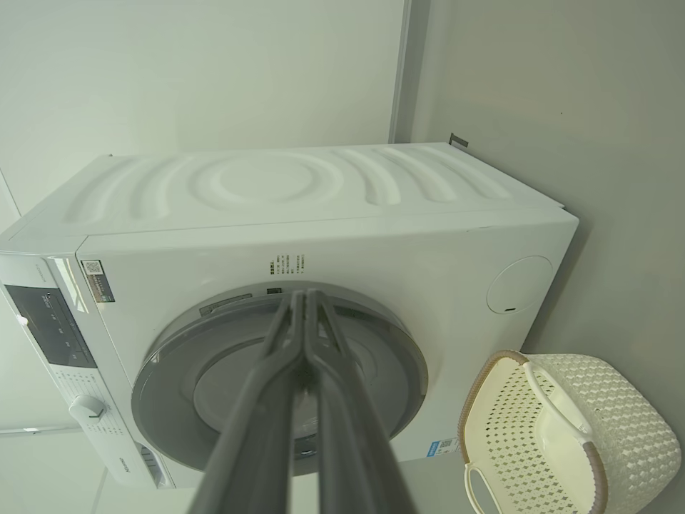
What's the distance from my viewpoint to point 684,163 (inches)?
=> 13.8 inches
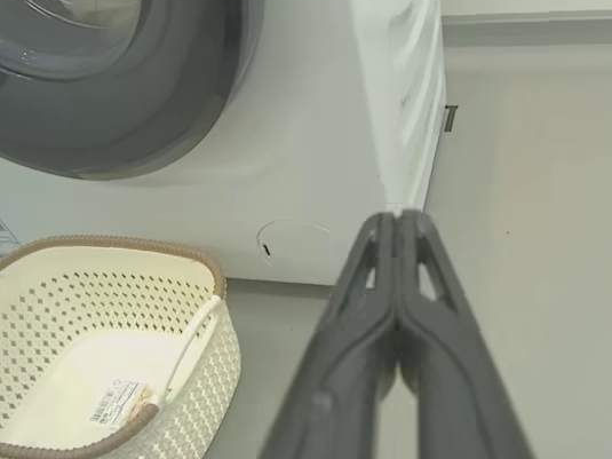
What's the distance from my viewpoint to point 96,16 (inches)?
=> 24.1 inches
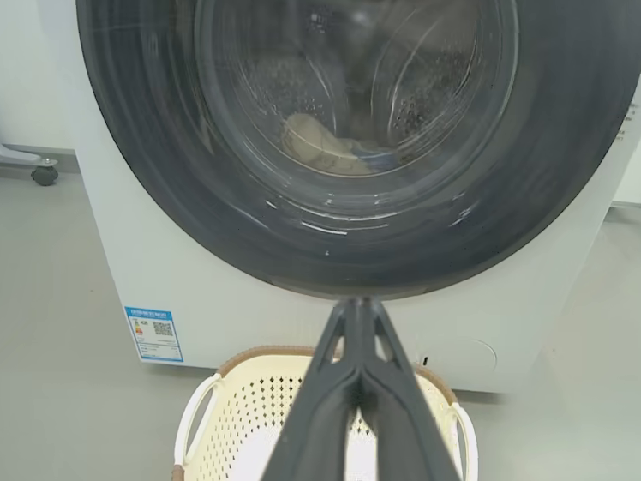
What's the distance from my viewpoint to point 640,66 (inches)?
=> 12.3 inches
